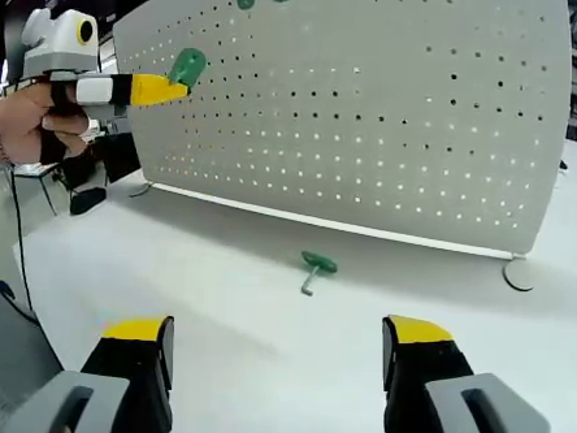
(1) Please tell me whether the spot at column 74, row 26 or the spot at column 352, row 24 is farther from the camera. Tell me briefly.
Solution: The spot at column 352, row 24, it's more distant.
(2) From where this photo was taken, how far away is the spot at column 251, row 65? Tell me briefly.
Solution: 12.0 inches from the camera.
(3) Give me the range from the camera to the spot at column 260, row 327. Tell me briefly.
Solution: 9.8 inches, roughly.
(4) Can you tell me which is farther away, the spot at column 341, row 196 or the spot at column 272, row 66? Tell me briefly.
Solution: Farther: the spot at column 341, row 196
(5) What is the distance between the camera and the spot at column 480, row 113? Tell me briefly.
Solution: Close to 8.4 inches.
